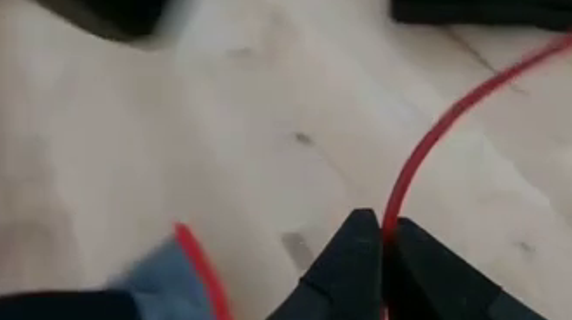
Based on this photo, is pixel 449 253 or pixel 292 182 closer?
pixel 449 253

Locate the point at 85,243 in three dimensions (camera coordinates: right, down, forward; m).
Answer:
(-0.096, 0.040, 0.281)

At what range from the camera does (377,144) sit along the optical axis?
31.4cm

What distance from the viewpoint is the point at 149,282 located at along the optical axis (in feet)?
0.80

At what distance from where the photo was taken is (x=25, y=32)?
1.353ft

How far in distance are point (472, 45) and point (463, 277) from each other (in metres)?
0.33

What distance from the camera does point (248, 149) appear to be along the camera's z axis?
31.7cm

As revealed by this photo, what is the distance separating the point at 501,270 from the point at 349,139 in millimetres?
110

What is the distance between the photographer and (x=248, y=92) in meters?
0.35

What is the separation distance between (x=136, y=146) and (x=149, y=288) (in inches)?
4.21

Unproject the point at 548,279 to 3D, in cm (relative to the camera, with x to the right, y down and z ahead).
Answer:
(12.0, 5.5, 24.8)

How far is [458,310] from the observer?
6.7 cm

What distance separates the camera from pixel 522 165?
0.969 feet

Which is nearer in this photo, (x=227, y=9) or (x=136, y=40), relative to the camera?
(x=136, y=40)

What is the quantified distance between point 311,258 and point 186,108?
0.13m

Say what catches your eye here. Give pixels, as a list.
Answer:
- thin red cord [496, 80]

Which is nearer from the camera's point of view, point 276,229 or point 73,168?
point 276,229

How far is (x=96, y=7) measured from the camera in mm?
93
